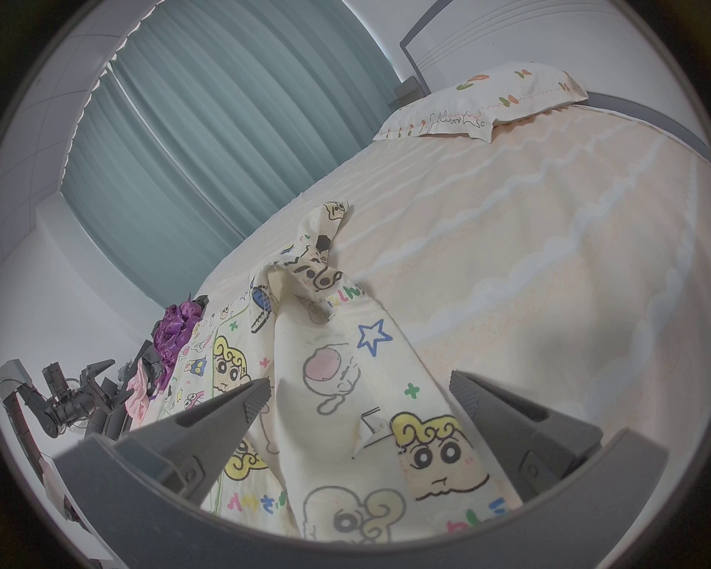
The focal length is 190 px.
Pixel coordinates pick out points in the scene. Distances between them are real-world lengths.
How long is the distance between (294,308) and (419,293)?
87mm

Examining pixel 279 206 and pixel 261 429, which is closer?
pixel 261 429

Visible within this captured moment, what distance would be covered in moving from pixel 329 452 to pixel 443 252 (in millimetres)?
147

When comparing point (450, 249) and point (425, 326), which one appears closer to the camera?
point (425, 326)

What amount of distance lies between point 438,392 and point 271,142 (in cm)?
154.4

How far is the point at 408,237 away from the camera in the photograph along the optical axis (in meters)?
0.173

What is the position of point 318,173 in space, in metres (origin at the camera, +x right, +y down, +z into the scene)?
(-0.265, -0.797, 1.249)

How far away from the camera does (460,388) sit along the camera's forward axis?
0.237 feet

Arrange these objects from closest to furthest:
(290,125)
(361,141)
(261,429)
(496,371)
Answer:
(496,371), (261,429), (290,125), (361,141)

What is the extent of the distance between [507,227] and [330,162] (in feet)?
4.604

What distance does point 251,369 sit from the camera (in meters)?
0.121

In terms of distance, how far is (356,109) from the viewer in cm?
104.3

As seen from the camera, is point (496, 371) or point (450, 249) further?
point (450, 249)

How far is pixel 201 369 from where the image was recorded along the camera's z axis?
23.9 cm

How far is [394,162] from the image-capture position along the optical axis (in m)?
0.385

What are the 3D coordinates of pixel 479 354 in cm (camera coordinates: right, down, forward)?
(6.1, 3.4, 8.0)

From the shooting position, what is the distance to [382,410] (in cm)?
8.5

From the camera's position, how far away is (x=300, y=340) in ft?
0.399

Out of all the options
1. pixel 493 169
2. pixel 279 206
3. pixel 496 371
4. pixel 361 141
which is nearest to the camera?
pixel 496 371

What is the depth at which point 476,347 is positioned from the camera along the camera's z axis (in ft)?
0.274

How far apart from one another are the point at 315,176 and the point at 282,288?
139.0cm

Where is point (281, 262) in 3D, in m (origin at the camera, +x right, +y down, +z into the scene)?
(-0.050, -0.015, 0.122)

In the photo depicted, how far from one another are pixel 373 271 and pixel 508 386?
0.130 meters
